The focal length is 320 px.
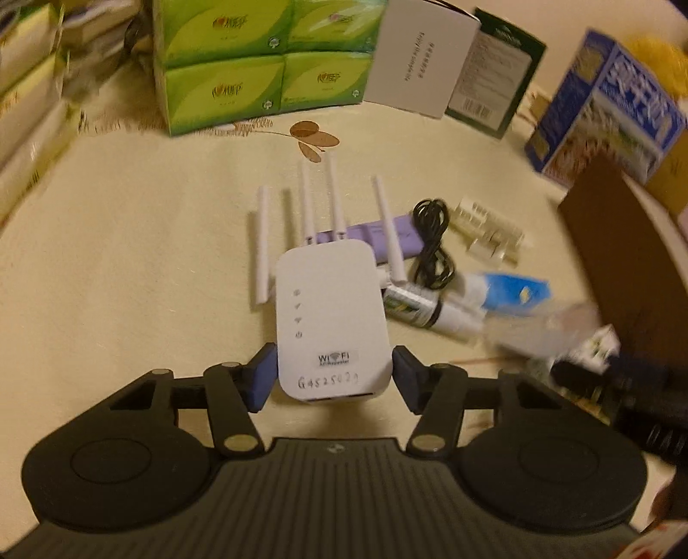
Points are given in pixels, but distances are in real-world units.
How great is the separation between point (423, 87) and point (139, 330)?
0.47m

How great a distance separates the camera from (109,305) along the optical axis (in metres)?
0.18

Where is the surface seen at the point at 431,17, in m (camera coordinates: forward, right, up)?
(0.315, 0.130, 0.342)

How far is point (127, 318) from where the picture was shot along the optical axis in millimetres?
177

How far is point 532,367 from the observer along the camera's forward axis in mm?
205

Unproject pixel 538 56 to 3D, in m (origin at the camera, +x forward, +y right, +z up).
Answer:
(0.333, 0.314, 0.334)

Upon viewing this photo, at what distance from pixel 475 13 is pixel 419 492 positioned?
547mm

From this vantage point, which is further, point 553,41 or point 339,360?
point 553,41

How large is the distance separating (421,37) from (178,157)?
0.35 meters

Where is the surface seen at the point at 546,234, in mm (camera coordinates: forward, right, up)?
(336, 265, 48)

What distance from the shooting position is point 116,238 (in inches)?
8.30

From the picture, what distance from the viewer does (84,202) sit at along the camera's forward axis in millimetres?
224

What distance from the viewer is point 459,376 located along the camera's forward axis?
9.4cm

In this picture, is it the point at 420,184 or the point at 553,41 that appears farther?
the point at 553,41

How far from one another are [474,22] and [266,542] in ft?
1.69

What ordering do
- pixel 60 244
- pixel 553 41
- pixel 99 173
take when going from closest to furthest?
pixel 60 244 → pixel 99 173 → pixel 553 41

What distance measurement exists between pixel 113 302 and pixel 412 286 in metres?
0.21

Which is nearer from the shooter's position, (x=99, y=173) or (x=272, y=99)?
(x=99, y=173)

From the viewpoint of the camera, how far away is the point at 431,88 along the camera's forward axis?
1.340ft

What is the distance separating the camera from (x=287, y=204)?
266mm

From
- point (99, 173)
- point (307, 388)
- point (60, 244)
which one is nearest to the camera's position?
point (307, 388)

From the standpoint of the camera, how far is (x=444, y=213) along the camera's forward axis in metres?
0.27

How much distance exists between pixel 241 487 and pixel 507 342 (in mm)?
225
